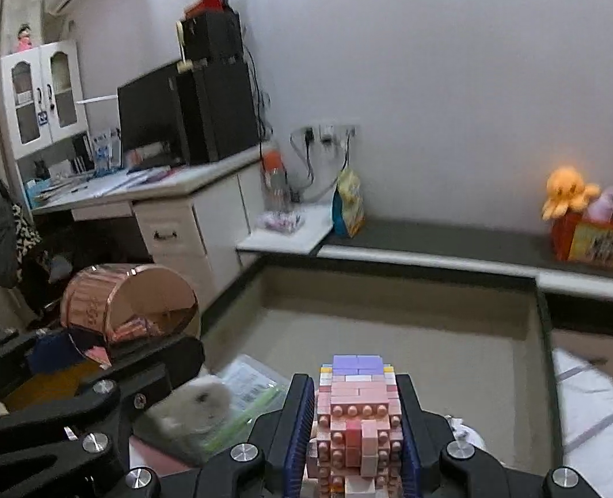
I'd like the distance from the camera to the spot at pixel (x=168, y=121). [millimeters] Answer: About 1387 millimeters.
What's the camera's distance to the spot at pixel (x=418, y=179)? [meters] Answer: That's 1.204 meters.
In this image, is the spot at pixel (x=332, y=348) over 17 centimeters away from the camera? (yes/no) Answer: Yes
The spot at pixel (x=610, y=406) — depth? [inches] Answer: Roughly 6.8 inches from the viewpoint.
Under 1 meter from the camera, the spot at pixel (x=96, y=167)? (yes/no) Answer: No
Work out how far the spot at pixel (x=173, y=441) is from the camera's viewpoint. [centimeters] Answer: Somewhere near 17.3 centimeters.
